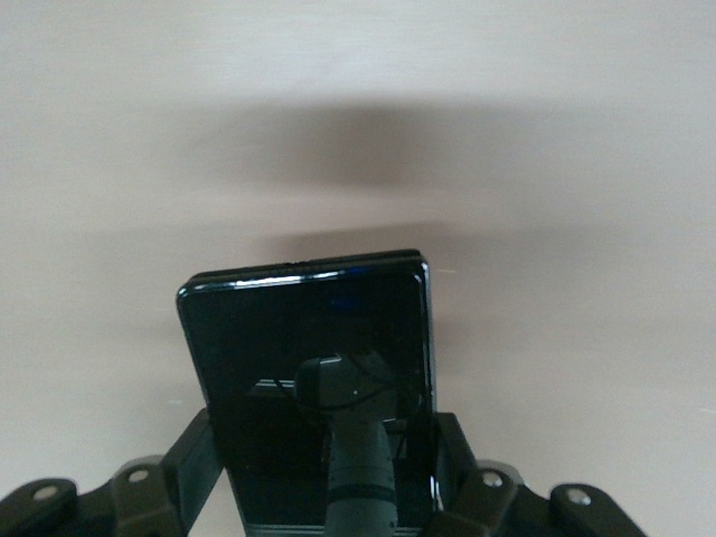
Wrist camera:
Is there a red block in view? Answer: no
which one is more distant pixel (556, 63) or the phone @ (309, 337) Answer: pixel (556, 63)
